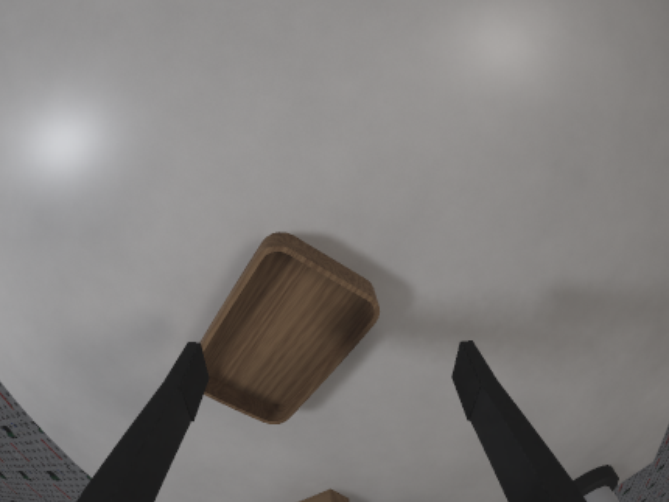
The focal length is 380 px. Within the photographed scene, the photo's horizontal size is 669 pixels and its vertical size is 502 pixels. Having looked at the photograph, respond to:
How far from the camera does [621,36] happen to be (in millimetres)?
140

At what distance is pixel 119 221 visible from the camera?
168 mm

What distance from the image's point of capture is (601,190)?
174 mm

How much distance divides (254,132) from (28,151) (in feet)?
0.421

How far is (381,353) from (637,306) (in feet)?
0.633

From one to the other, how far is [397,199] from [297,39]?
8.5 cm

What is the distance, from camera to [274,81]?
0.485ft

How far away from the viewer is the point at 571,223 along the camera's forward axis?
181 mm

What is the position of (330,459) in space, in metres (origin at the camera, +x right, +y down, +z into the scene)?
(-0.002, 0.150, 0.244)

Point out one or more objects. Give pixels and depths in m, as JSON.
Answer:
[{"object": "tray", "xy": [285, 328], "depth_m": 0.192}]

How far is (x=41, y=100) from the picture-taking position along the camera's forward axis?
140mm

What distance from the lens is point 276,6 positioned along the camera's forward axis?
135 millimetres

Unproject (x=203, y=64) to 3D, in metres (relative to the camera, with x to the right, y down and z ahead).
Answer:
(-0.057, -0.081, 0.143)

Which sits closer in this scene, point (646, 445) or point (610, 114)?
point (610, 114)

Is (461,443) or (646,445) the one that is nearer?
(461,443)

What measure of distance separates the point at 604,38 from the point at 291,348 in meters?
0.241

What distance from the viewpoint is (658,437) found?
30.0 centimetres

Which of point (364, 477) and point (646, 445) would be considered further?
point (646, 445)
